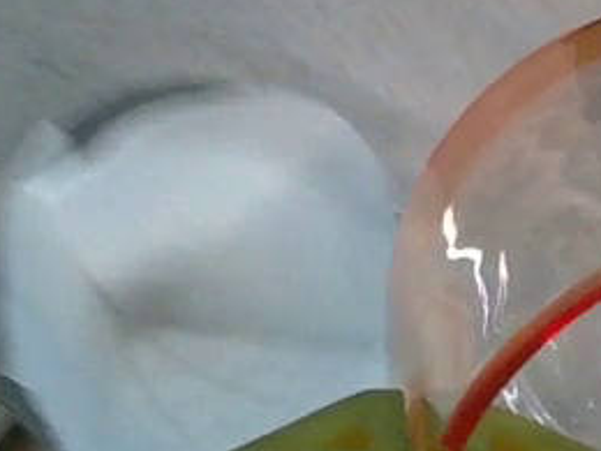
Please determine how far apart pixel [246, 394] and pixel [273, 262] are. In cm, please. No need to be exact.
The estimated distance from pixel [273, 262] to pixel [246, 394] is 4 centimetres.
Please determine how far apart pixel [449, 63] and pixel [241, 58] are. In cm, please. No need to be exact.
The estimated distance from pixel [241, 58] to pixel [449, 63] is 13 centimetres.
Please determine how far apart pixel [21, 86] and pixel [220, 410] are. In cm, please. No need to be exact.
The estimated distance from pixel [220, 410] to pixel [21, 86] is 21 centimetres.
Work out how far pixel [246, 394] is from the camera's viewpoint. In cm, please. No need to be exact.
From where the picture was taken, pixel [246, 394] is about 24 centimetres away.
